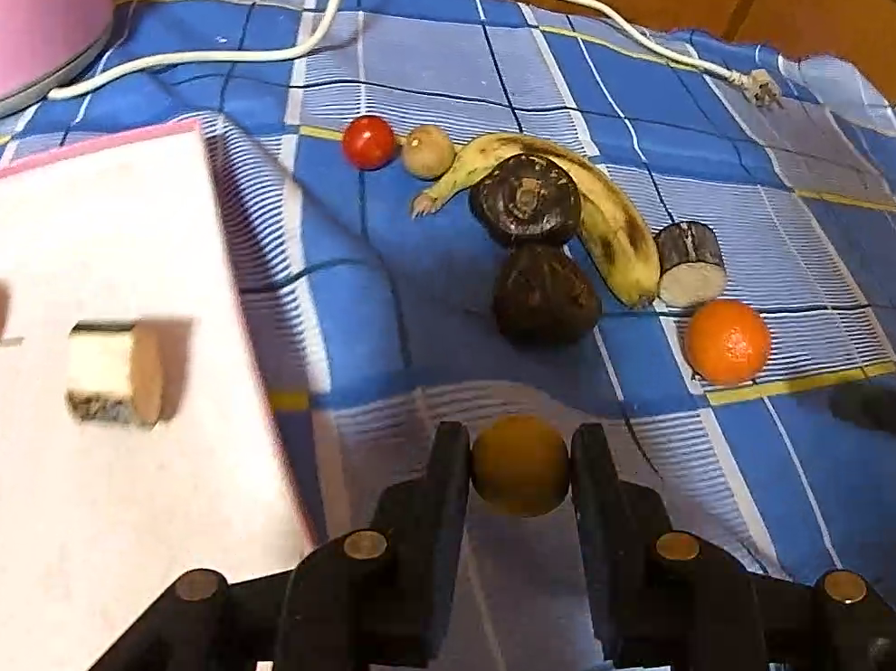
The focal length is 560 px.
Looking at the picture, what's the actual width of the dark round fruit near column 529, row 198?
around 45 mm
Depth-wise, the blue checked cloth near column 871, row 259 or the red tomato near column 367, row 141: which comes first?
the red tomato
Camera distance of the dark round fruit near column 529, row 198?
around 242 mm
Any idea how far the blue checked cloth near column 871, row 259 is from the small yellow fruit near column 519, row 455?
around 367 mm
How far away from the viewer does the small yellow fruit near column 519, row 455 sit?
around 115 mm
